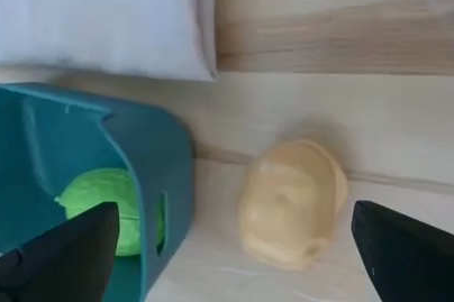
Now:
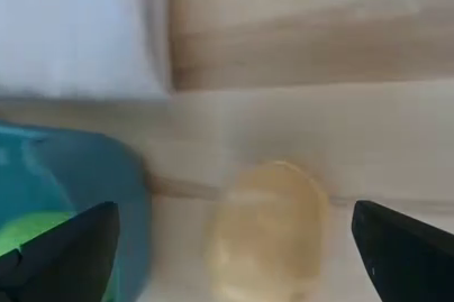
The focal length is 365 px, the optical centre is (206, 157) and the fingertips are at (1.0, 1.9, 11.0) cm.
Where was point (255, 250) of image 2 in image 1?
[278, 212]
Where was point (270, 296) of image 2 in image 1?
[287, 250]
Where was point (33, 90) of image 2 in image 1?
[99, 67]
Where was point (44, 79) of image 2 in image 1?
[109, 58]
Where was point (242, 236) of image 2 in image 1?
[267, 200]
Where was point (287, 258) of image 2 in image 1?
[304, 221]
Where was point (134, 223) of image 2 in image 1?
[181, 182]
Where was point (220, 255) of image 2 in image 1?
[249, 214]
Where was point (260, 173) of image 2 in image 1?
[285, 149]
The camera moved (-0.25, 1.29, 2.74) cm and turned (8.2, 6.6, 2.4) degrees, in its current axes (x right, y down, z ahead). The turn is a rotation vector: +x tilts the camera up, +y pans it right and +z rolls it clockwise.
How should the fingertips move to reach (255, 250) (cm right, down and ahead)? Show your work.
Same point in image 1: (278, 212)
Lens distortion: small
Corrected for the turn = (278, 212) rotated by (-8.2, -6.6, -2.4) degrees = (240, 263)
Disparity in x = 240 - 255 = -15 px
Pixels from centre = 240 - 206 = 34 px
Depth = (focal length · move right - pixels from centre · move ahead) / disparity = (365 · (-0.25) - 34 · 2.74) / (-15) = (-91.25 - 93.16) / (-15) = -184.41 / (-15) = 12.3 cm
Right of the camera = (x - centre x) · depth / focal length = (255 - 206) · 12.3 / 365 = 1.7 cm
Down from the camera = (y - centre y) · depth / focal length = (250 - 157) · 12.3 / 365 = 3.1 cm
From the fingertips = (right, down, depth) - fingertips = (1.7, 3.1, 12.3) - (1.0, 1.9, 11.0) = (0.7, 1.2, 1.3) cm
Between the fingers? maybe
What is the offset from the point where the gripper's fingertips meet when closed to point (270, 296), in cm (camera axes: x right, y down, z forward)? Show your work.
Same point in image 1: (287, 250)
Lens distortion: small, but the shift is too small to rely on once the turn is undone
Depth by eye ≈ 13.4 cm
Right of the camera = (x - centre x) · depth / focal length = (270 - 206) · 13.4 / 365 = 2.3 cm
Down from the camera = (y - centre y) · depth / focal length = (296 - 157) · 13.4 / 365 = 5.1 cm
From the fingertips = (right, down, depth) - fingertips = (2.3, 5.1, 13.4) - (1.0, 1.9, 11.0) = (1.3, 3.2, 2.4) cm
Between the fingers? no
